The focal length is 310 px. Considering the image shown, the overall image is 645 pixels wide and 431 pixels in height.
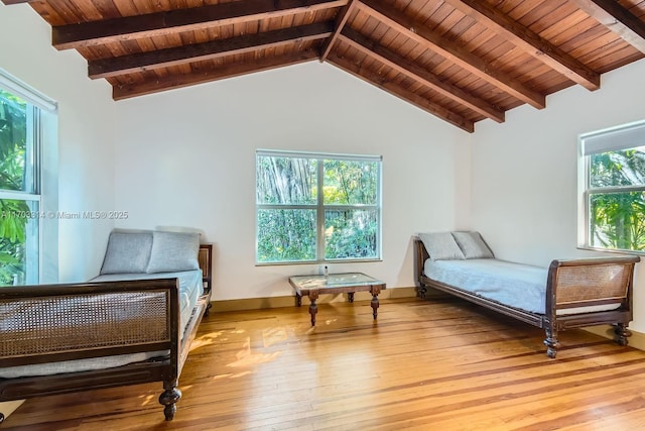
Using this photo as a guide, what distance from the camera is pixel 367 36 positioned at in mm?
3506

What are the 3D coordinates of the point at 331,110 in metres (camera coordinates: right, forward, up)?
(0.12, 4.15, 1.42)

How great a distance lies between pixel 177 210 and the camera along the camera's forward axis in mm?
3641

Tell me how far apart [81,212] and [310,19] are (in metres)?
2.92

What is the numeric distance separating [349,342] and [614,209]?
289 cm

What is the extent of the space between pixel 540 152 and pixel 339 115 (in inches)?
98.9

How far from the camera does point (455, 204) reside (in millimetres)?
4664

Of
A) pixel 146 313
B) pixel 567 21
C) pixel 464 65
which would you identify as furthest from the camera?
pixel 464 65

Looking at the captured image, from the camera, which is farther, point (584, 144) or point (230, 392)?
point (584, 144)

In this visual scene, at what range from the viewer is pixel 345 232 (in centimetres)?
427

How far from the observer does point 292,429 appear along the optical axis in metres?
1.72

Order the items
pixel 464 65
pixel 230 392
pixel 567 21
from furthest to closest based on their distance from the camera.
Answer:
pixel 464 65 → pixel 567 21 → pixel 230 392

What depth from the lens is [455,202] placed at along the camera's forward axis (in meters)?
4.66

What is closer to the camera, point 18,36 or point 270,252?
point 18,36

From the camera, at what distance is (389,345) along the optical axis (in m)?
2.82

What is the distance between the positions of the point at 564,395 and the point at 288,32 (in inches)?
154

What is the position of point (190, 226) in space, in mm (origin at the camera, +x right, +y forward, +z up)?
(-1573, 3674, -133)

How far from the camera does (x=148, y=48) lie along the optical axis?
2896 mm

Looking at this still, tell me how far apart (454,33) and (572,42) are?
102 centimetres

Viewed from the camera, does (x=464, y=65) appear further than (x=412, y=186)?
No

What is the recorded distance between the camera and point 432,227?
4.55m

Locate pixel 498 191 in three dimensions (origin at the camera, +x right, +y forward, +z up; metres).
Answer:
(2.45, 4.28, 0.34)

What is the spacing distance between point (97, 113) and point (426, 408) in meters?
3.79
